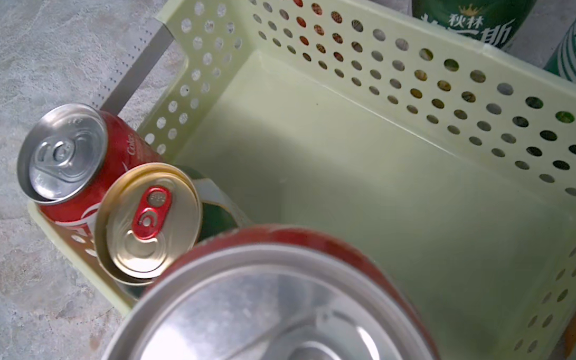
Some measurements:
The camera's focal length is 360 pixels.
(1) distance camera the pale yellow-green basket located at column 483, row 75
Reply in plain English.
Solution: In this image, the depth of the pale yellow-green basket located at column 483, row 75 is roughly 8.1in.
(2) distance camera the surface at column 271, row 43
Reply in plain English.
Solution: In this image, the depth of the surface at column 271, row 43 is roughly 12.0in.
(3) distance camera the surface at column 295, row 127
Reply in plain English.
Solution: In this image, the depth of the surface at column 295, row 127 is roughly 11.8in.
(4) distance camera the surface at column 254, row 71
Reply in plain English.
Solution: In this image, the depth of the surface at column 254, row 71 is roughly 12.9in.
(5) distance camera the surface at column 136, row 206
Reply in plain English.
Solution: In this image, the depth of the surface at column 136, row 206 is roughly 6.5in.
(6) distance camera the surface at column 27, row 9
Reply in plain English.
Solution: In this image, the depth of the surface at column 27, row 9 is roughly 18.2in.
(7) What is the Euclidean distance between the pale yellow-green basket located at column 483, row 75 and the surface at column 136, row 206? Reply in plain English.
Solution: The estimated distance from the surface at column 136, row 206 to the pale yellow-green basket located at column 483, row 75 is 7.5in.
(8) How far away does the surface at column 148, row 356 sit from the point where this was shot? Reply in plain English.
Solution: The distance between the lens and the surface at column 148, row 356 is 2.5in.
